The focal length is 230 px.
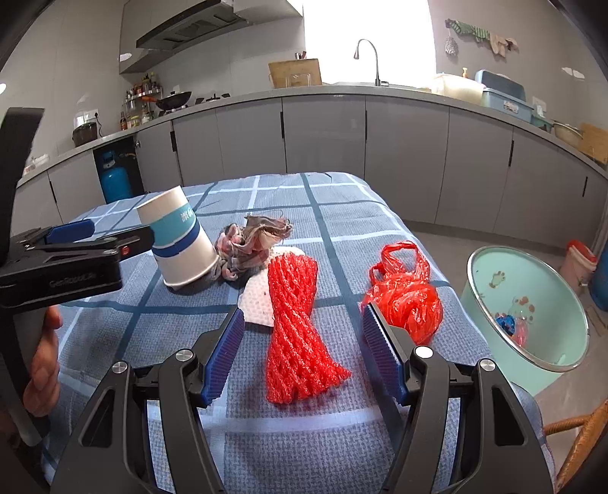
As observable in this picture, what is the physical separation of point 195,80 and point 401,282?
7.493 ft

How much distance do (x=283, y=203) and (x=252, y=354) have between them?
0.274 metres

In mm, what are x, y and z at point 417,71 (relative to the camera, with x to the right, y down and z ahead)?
(795, -1215, 1106)

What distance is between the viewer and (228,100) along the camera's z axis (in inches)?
42.64

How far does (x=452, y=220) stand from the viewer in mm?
1111

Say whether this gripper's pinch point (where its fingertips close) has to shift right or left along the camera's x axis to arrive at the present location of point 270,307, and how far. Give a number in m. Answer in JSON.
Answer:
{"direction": "left", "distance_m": 0.024}

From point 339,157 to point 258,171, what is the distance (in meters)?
0.473

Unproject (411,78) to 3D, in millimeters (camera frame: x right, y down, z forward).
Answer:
(757, -1165, 1155)

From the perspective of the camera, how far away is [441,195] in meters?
1.059

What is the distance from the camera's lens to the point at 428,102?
82.4 cm

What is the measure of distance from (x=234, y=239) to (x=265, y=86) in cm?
175.9

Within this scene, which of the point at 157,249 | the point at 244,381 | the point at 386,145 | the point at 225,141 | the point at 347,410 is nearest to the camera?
the point at 347,410

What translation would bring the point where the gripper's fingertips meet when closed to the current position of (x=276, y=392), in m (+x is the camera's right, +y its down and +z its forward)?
(-0.015, 0.043, -0.017)

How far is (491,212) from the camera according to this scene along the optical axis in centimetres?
99.4

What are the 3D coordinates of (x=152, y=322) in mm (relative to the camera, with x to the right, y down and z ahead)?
(-139, 68, 180)

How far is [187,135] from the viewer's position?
4.165ft

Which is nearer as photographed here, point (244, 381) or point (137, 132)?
point (244, 381)

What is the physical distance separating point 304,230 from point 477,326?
0.239 m

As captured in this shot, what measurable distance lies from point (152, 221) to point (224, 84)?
1.948 meters

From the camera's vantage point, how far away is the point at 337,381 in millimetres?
111

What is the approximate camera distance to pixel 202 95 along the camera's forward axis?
159.9cm

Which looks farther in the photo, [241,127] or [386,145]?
[241,127]

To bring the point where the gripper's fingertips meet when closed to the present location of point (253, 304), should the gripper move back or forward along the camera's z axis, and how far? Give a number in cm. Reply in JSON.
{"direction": "forward", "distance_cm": 4.8}

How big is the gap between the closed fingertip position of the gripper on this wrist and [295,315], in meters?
0.014

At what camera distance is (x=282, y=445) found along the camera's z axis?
0.097m

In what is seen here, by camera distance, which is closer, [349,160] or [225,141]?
[349,160]

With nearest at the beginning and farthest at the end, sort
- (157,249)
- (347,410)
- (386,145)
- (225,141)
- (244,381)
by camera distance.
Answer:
(347,410)
(244,381)
(157,249)
(386,145)
(225,141)
